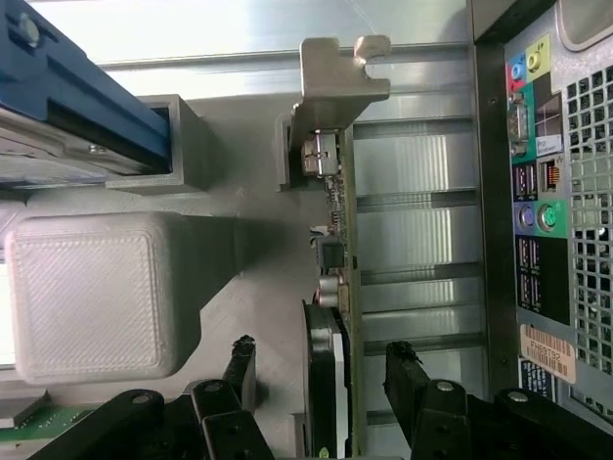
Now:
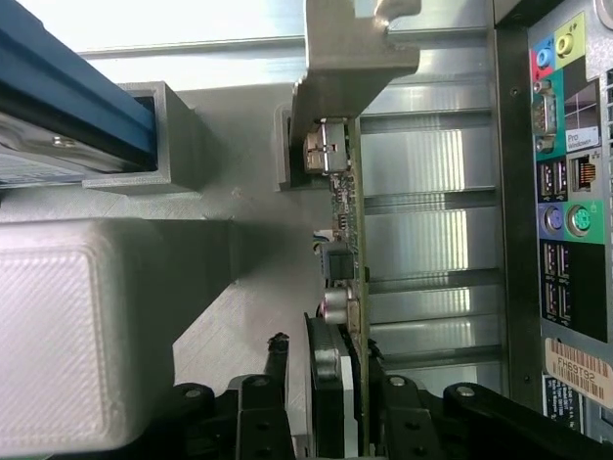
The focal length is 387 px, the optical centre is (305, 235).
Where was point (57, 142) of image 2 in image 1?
[92, 150]
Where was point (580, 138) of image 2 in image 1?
[547, 144]
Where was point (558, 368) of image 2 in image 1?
[531, 351]
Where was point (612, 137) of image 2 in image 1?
[572, 144]
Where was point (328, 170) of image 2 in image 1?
[321, 174]
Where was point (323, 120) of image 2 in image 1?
[317, 131]
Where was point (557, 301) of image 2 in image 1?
[530, 291]
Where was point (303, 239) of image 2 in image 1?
[301, 234]
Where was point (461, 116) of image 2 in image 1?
[446, 123]
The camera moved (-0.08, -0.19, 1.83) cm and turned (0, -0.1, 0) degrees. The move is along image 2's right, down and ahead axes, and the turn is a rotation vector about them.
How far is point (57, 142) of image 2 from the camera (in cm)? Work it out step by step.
In image 1: (92, 150)
Lens distortion: small
Without the rotation = (92, 150) rotated by (0, 0.1, 0) degrees = (93, 150)
Disparity in x = 93 - 57 = 36 px
Pixels from centre = 93 - 305 = -212 px
Depth = (focal length * move right - pixels from centre * move ahead) / disparity = (387 * (-0.08) - (-212) * 1.83) / 36 = (-30.96 - (-387.96)) / 36 = 357 / 36 = 9.9 cm
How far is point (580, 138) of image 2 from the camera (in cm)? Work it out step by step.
In image 1: (547, 144)
Lens distortion: small
Without the rotation = (547, 144) rotated by (0, 0.1, 0) degrees = (548, 144)
Disparity in x = 548 - 580 = -32 px
Pixels from centre = 548 - 305 = 243 px
Depth = (focal length * move right - pixels from centre * move ahead) / disparity = (387 * (-0.08) - 243 * 1.83) / (-32) = (-30.96 - 444.69) / (-32) = -475.65 / (-32) = 14.9 cm
